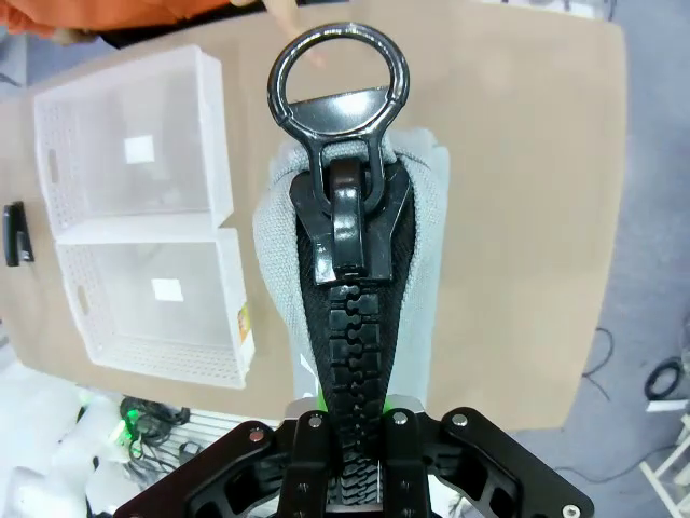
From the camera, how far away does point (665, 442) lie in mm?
1591

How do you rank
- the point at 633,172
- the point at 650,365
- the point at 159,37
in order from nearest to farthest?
the point at 159,37 → the point at 633,172 → the point at 650,365

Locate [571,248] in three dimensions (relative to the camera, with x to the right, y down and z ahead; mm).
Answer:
(281, -22, 439)

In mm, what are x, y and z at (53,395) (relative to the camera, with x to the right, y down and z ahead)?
(-1499, 653, 1503)

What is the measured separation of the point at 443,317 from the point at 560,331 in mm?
171

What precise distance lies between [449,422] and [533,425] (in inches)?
22.33

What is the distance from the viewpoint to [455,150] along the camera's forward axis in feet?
1.370

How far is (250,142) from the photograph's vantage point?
1.466ft

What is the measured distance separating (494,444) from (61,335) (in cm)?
82.5

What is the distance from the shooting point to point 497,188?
427 millimetres

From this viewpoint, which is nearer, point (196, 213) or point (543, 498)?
point (543, 498)

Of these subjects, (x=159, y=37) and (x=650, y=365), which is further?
(x=650, y=365)

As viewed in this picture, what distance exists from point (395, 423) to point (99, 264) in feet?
2.006

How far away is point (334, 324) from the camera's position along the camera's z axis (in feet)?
0.343

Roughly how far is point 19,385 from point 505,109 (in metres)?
2.199

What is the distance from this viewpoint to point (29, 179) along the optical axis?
1.665 feet

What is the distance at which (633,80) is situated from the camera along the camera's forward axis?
101.7 cm

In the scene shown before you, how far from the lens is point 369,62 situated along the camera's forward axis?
1.288 ft

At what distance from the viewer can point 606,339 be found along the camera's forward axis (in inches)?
55.42

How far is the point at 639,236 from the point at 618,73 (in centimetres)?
119.9

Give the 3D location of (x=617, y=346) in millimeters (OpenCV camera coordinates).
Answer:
(1175, 353, 1412)

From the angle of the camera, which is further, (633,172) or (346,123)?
(633,172)

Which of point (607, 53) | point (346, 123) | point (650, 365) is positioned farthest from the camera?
point (650, 365)
